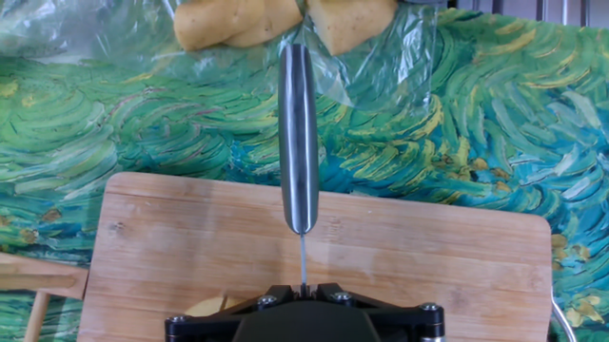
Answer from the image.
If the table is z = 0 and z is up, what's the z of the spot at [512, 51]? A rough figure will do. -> ~0cm
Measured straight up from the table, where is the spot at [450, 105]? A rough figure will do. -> ~0cm
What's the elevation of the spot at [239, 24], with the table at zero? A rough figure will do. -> ~2cm
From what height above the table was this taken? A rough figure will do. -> ~34cm
